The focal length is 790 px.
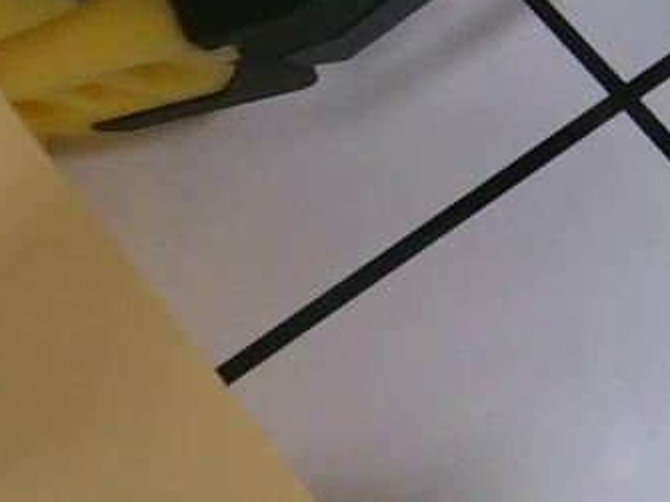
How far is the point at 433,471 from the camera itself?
135 millimetres

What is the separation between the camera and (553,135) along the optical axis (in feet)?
0.511

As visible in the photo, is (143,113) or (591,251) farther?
(591,251)

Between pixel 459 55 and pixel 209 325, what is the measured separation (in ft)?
0.234

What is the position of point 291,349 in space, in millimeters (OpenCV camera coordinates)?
(-8, 18, 141)

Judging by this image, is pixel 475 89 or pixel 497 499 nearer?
pixel 497 499

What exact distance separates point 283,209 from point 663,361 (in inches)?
2.86

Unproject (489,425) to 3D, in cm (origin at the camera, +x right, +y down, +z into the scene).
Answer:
(2.6, 3.0, 13.8)

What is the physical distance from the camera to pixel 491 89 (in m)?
0.159

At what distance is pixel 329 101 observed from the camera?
0.513 feet

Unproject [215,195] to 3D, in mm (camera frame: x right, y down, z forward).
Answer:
(-23, -10, 150)

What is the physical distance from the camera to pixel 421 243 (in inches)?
5.83

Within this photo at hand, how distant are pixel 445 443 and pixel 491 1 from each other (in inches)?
3.44

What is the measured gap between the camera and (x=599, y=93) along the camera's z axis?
0.521 ft

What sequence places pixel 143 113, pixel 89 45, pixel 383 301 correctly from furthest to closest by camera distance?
1. pixel 383 301
2. pixel 143 113
3. pixel 89 45

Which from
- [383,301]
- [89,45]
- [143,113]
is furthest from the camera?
[383,301]

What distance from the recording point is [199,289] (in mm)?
144

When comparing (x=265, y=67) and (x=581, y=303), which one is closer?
(x=265, y=67)

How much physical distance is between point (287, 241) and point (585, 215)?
0.179ft

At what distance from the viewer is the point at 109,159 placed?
5.95 inches

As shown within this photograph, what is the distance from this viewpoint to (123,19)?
0.323ft

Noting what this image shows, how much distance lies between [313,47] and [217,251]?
52mm
